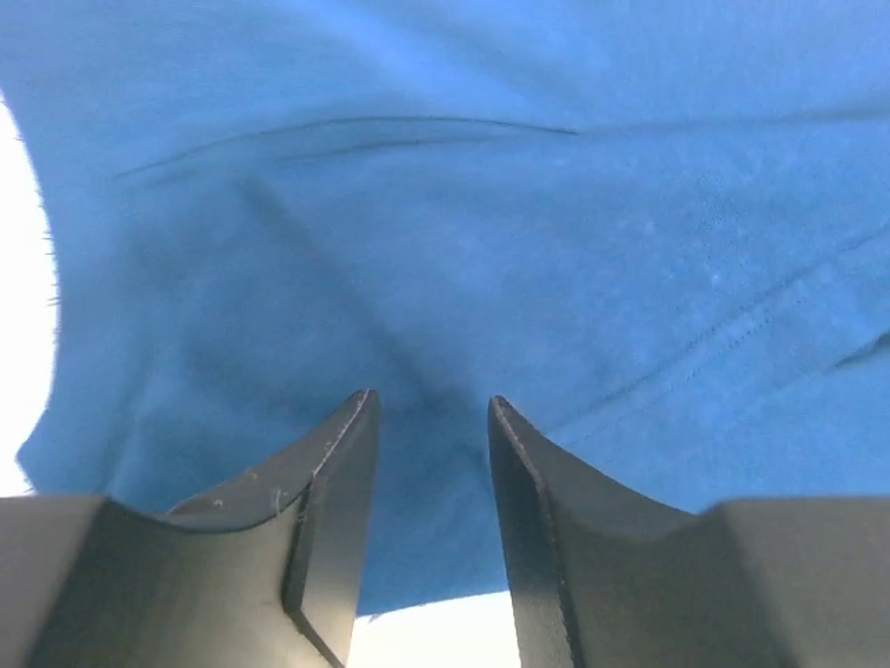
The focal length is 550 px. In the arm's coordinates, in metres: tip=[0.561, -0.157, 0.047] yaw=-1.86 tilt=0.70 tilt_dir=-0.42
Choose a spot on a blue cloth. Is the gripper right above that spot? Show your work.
Blue cloth: at (604, 215)
Going straight down, the gripper lands at: (422, 385)
Error right in the image ~ 0.056 m
Error up in the image ~ 0.051 m
Image right, in the arm's axes = (cos(yaw), sin(yaw)) = (cos(-1.86), sin(-1.86)) = (-0.285, -0.958)
Image up, in the arm's axes = (-sin(yaw), cos(yaw)) = (0.958, -0.285)
Move = error right * image right + error up * image up = 0.056 * (-0.285, -0.958) + 0.051 * (0.958, -0.285) = (0.033, -0.068) m
Goal = tip + move = (0.561, -0.157) + (0.033, -0.068) = (0.594, -0.225) m
Length of the move = sqrt(0.033**2 + (-0.068)**2) = 0.076 m
Lined up (within 0.02 m)? 0.076 >= 0.02, so no
